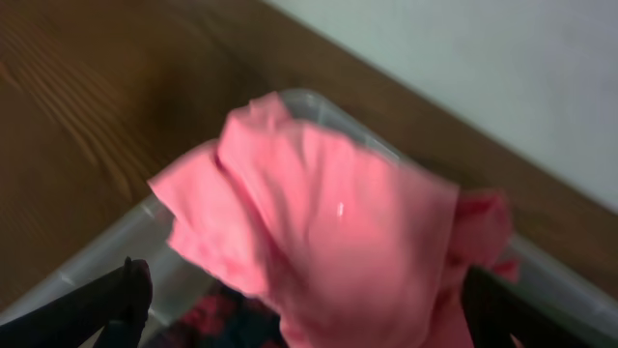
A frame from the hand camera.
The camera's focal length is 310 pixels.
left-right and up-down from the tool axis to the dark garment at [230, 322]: Left 52mm / down 109mm.
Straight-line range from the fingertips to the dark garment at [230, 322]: 144mm.
